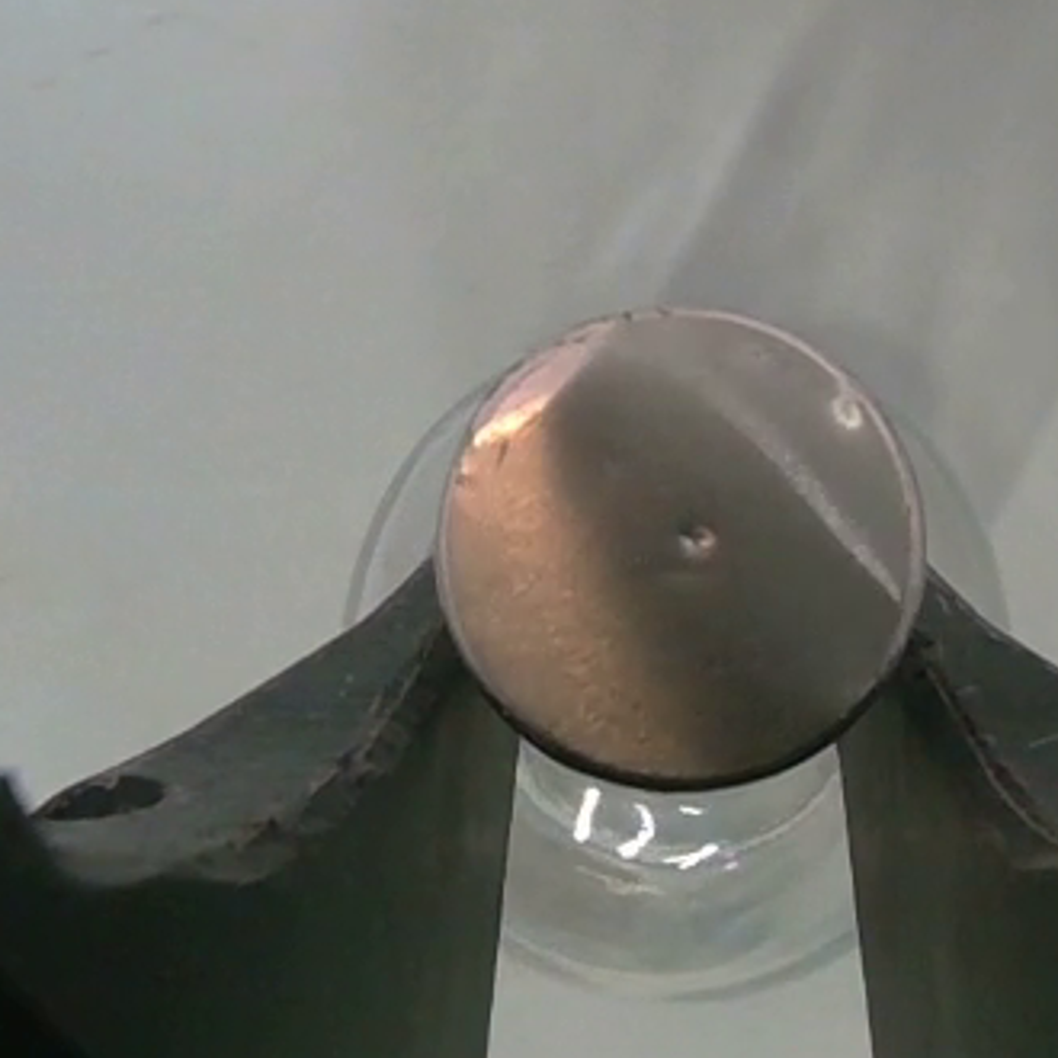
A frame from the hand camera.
Input: How wide is the silver cap where the fingers would close on it? Use millimetres.
Output: 37 millimetres.
Input: Guess how far the silver cap is from the lens. Use millimetres.
Output: 106 millimetres.
